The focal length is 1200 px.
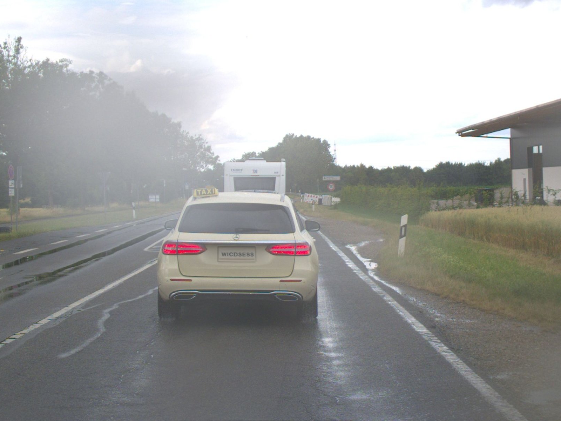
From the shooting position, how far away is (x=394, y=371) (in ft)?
33.2

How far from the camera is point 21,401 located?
28.3 ft

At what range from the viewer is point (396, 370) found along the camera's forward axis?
1010 centimetres

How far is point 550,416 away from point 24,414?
368 cm

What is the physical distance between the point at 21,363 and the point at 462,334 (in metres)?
4.89

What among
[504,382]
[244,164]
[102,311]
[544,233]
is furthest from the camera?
[244,164]

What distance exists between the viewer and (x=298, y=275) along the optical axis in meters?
12.7

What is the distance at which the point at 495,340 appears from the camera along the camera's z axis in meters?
12.5

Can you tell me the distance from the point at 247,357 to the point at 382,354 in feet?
4.33

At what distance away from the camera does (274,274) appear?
12.7 metres

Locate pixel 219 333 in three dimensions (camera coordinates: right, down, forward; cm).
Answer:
(-64, 127, 1251)

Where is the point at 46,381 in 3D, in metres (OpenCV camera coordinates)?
(-1.86, 1.35, 9.51)

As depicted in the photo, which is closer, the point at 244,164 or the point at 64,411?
the point at 64,411

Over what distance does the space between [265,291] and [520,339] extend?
8.85 feet

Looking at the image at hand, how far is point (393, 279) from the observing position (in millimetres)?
20034

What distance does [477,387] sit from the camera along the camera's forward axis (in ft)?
30.1

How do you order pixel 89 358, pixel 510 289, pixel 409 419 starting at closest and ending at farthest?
pixel 409 419
pixel 89 358
pixel 510 289

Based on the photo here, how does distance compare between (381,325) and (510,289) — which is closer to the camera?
(381,325)

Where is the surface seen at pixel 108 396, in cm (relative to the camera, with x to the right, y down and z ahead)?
(-127, 136, 883)

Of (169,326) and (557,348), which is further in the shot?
(169,326)

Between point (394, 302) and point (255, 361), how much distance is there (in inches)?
226

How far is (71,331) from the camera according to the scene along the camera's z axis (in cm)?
1272

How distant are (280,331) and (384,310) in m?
2.69
